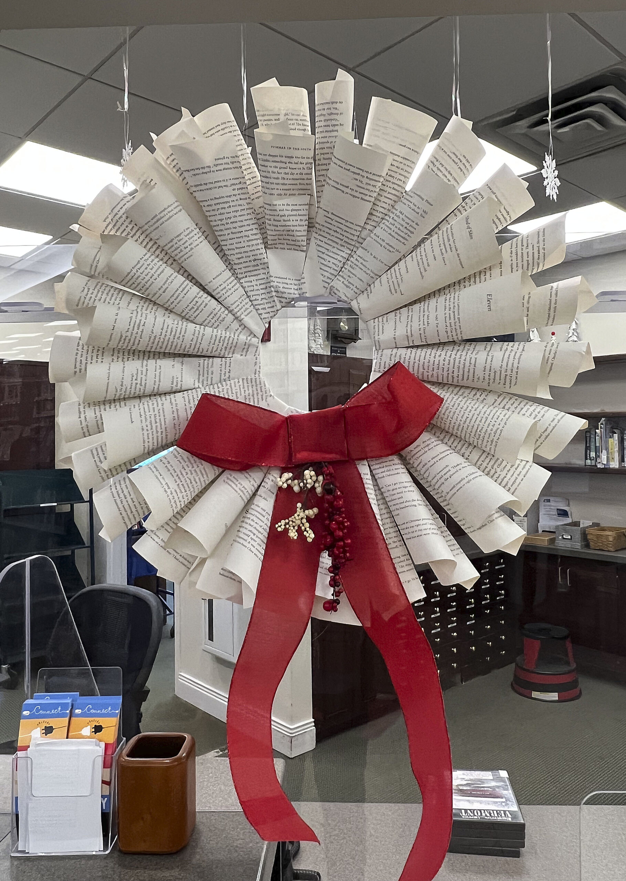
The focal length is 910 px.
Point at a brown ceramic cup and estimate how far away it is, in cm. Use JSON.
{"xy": [156, 793], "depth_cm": 81.3}
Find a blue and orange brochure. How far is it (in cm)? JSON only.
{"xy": [100, 729], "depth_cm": 84.8}
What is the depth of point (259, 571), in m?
0.746
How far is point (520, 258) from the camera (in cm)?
74.0
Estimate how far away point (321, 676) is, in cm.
95.8
